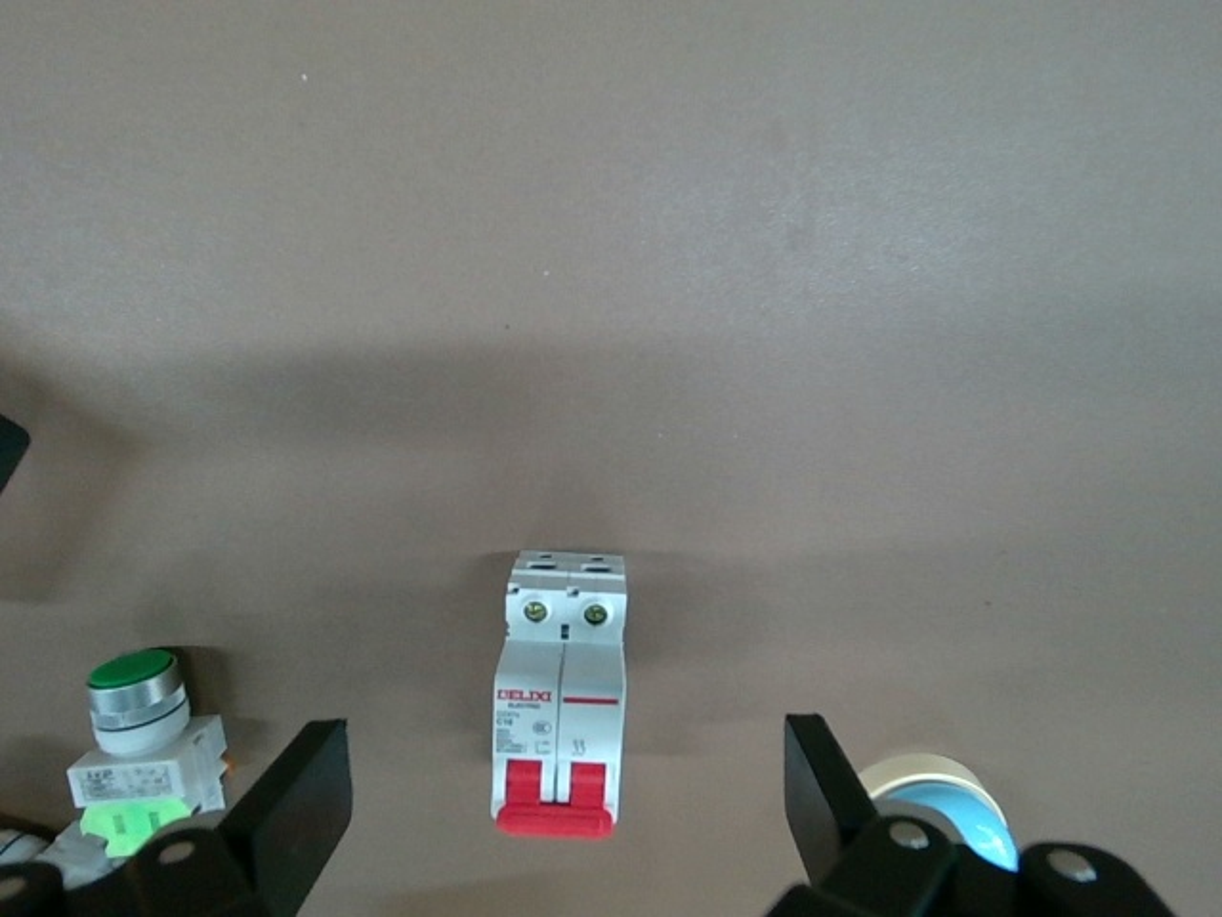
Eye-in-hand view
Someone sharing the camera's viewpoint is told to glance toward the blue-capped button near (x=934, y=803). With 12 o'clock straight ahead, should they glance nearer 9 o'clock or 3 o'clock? 3 o'clock
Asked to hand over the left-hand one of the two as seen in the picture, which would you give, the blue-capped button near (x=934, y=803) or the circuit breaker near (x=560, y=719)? The circuit breaker
